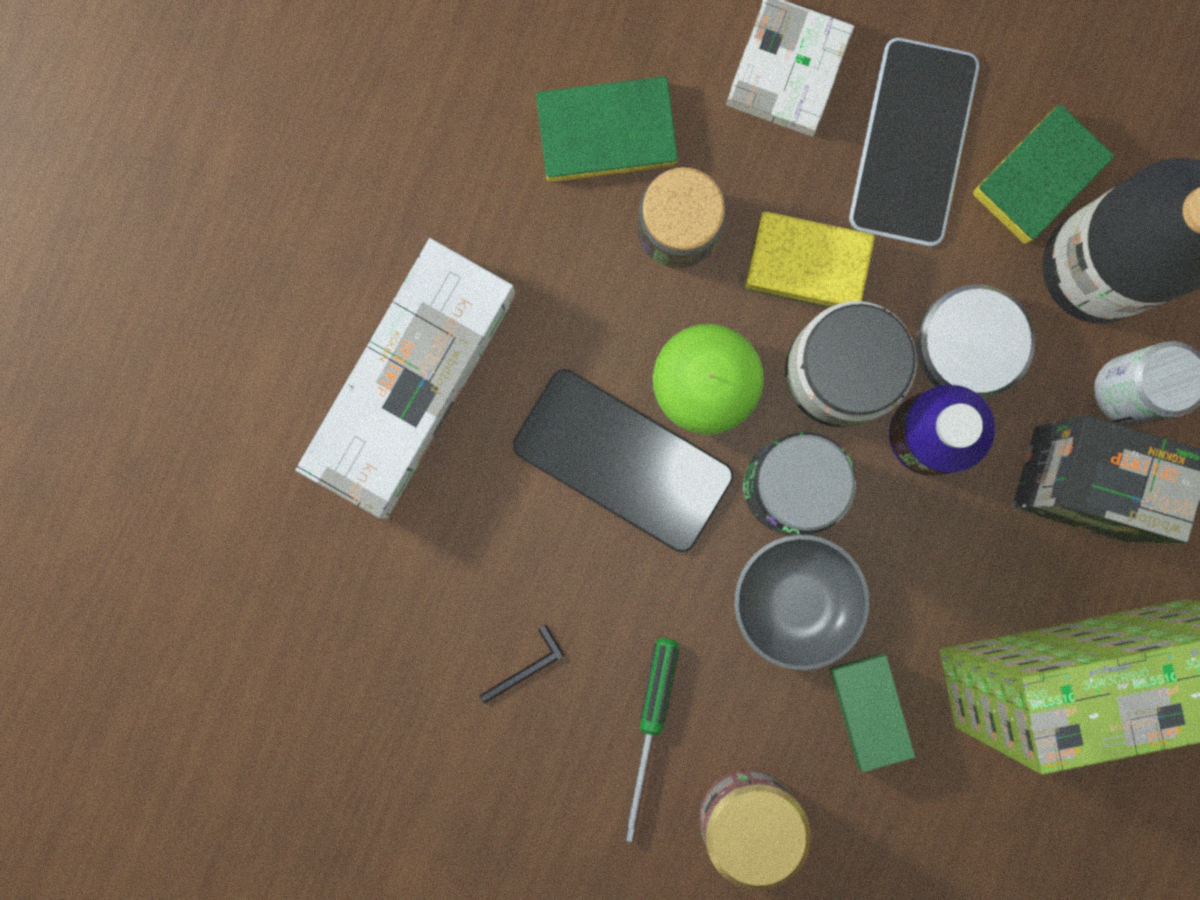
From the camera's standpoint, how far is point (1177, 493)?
1511 mm

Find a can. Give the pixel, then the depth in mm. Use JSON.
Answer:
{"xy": [976, 340], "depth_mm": 1657}

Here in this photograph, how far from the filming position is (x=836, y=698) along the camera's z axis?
168.3 centimetres

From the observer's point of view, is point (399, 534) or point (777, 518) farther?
point (399, 534)

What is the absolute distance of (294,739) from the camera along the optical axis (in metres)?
1.680

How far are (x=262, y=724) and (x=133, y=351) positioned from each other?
11.76 inches

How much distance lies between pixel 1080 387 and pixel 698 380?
0.993 ft

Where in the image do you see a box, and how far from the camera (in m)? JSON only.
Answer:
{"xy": [1111, 480], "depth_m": 1.511}

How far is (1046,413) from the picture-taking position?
1.691m

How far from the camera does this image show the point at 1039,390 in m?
1.691

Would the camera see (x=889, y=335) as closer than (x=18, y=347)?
Yes

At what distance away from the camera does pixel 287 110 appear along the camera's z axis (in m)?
1.697

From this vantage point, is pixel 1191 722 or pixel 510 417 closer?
pixel 1191 722

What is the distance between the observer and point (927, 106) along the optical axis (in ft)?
5.546

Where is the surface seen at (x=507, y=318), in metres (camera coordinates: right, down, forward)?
(-0.070, -0.100, 1.692)

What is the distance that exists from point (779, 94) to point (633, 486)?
12.35 inches

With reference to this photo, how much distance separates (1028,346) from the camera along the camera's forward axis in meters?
1.657

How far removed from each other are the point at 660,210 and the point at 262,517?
0.384m

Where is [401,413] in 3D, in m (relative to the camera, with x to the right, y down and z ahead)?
(-0.144, -0.027, 1.621)
